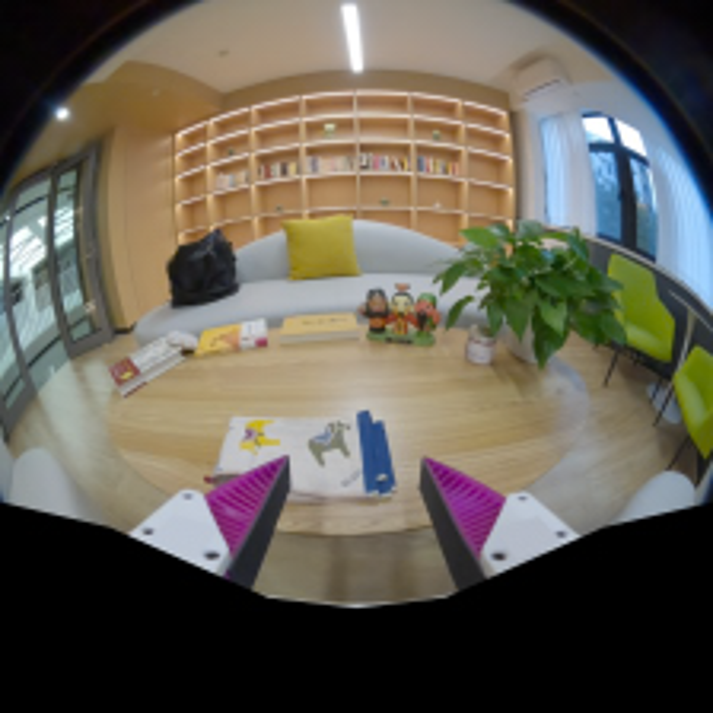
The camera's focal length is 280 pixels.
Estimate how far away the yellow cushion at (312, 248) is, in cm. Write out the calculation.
Physical span ≈ 36.3 cm
Edge pixels: (286, 251), (350, 245)
Span in the image = √((350 − 286)² + (251 − 245)²) = 64 px
Depth = focal length × physical span / span in the image = 280 × 36.3 / 64 = 158.8 cm
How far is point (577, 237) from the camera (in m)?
0.38
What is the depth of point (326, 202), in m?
2.71
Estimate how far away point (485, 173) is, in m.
2.47
